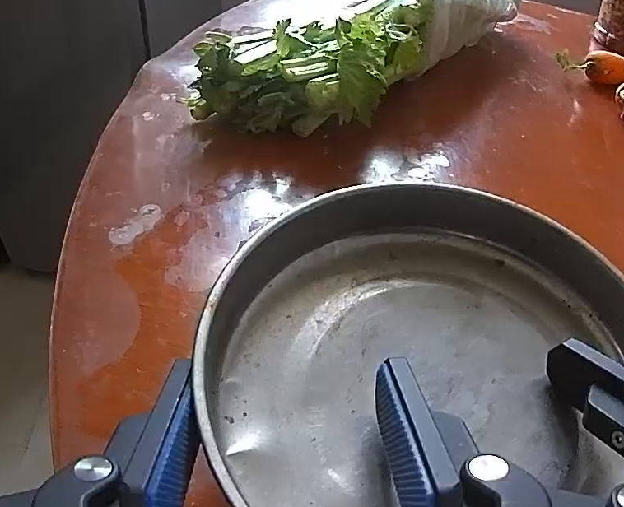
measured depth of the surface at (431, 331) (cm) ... 15.4
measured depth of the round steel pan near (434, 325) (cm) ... 15.6
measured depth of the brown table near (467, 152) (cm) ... 30.5
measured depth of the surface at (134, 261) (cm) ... 22.2
